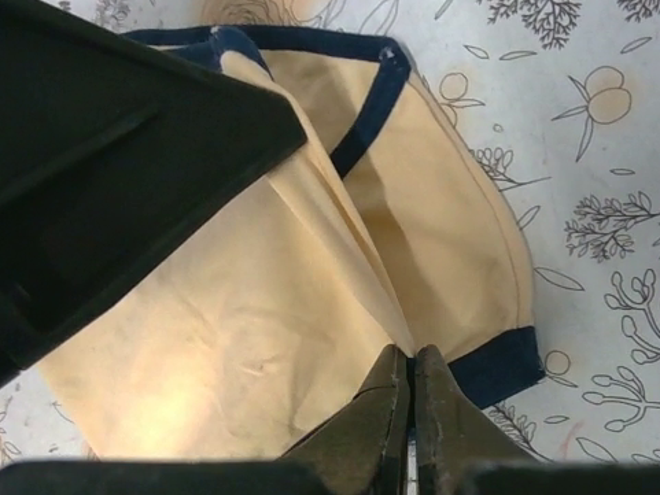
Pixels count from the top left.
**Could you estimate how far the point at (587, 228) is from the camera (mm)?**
151 mm

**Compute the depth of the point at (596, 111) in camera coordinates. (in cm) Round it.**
15 cm

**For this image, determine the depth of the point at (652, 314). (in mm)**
142 mm

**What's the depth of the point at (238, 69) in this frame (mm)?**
153 mm

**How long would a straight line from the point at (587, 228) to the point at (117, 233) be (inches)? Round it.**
4 in

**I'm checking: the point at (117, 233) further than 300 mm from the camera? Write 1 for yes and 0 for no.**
0

